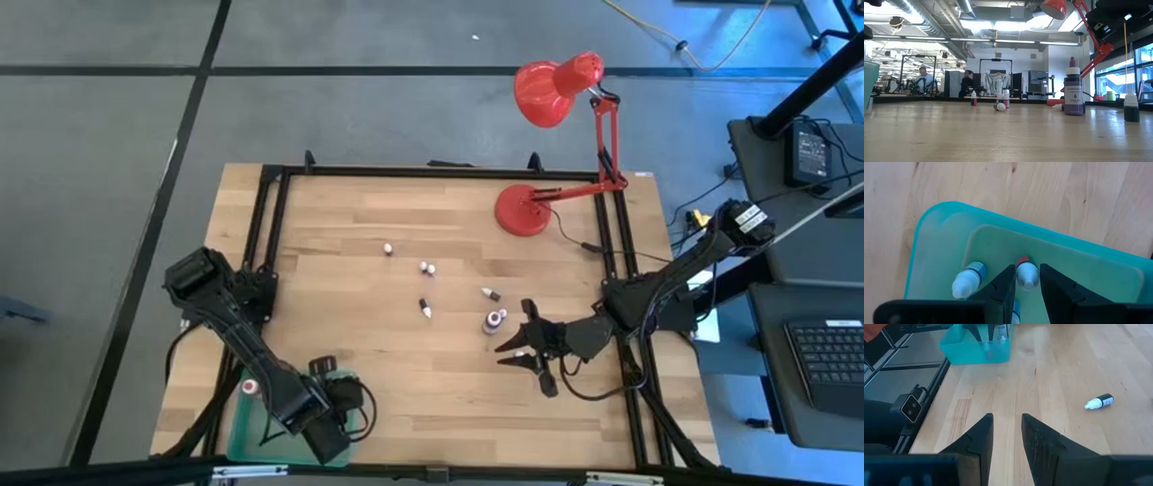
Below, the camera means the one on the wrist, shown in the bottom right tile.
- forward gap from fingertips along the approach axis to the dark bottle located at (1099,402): 6.3 inches
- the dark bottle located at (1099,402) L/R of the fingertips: right
